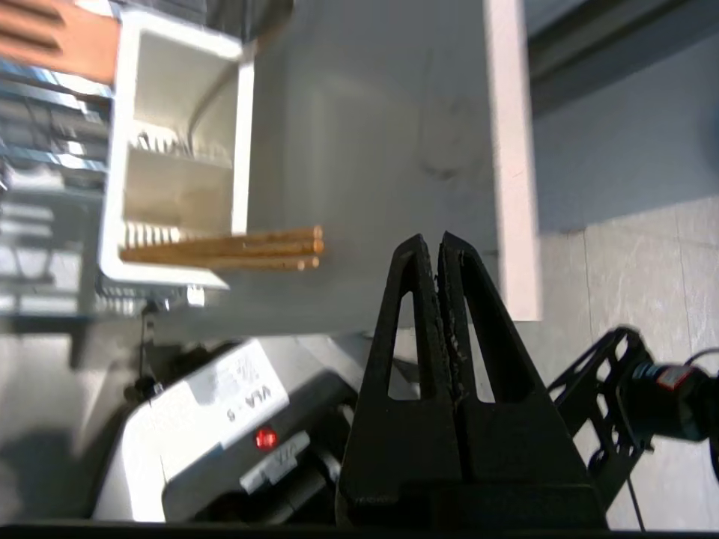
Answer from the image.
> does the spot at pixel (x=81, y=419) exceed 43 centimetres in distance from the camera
yes
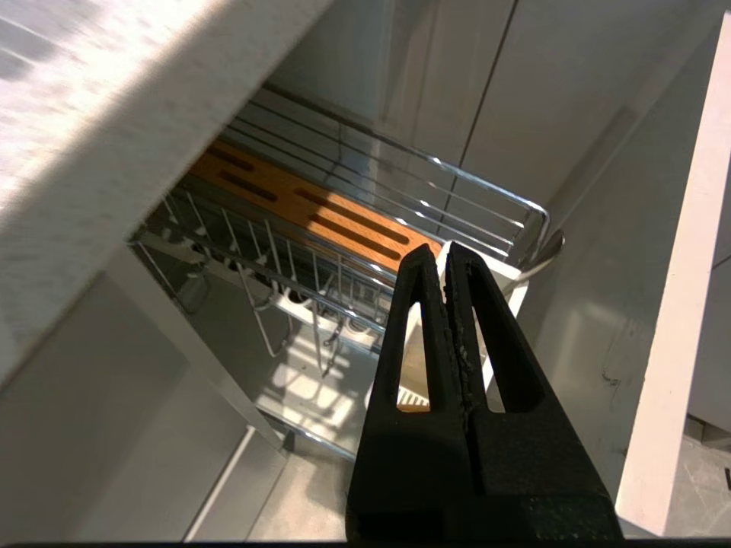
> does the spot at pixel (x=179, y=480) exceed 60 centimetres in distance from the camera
no
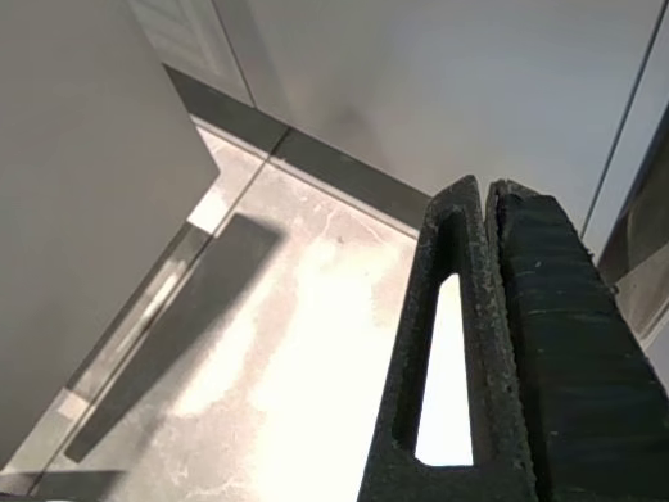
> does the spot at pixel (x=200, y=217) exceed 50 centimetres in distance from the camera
yes
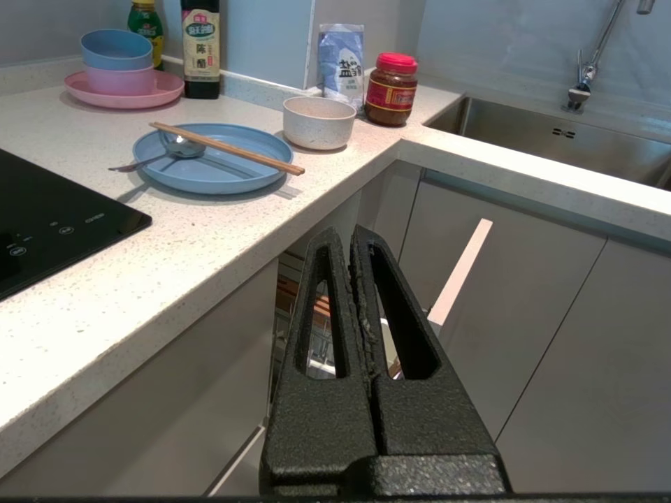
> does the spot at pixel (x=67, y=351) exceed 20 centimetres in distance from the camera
yes
